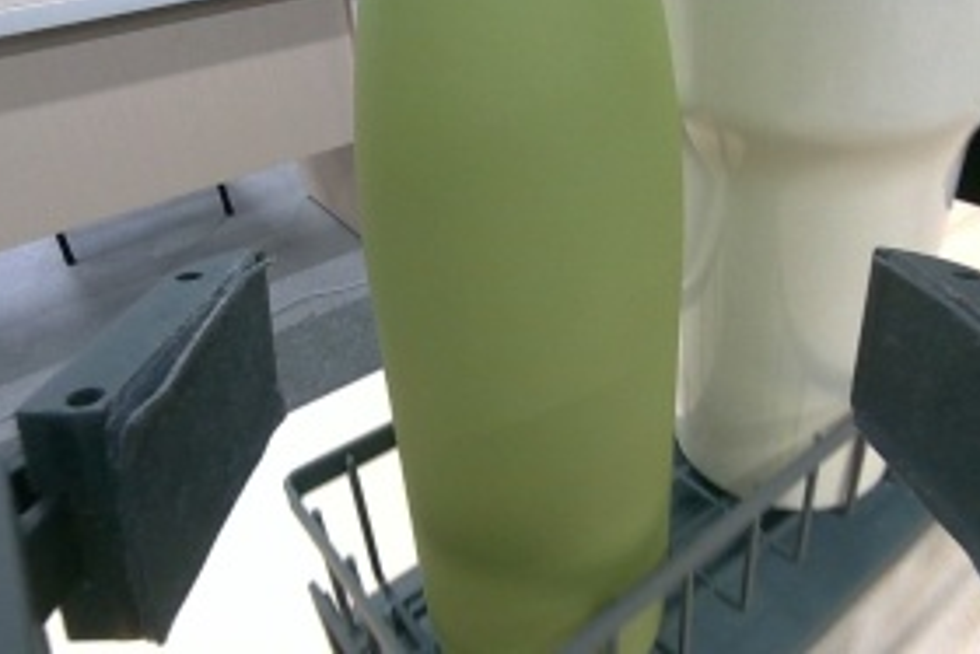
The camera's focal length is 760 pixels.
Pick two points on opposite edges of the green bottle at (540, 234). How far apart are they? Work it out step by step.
Real size ≈ 6.1 cm
Edges: (362, 234), (680, 234)
Size in the image = 680 - 362 = 318 px
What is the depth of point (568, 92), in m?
0.121
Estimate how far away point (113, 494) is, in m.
0.066
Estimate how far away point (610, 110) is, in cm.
12.5
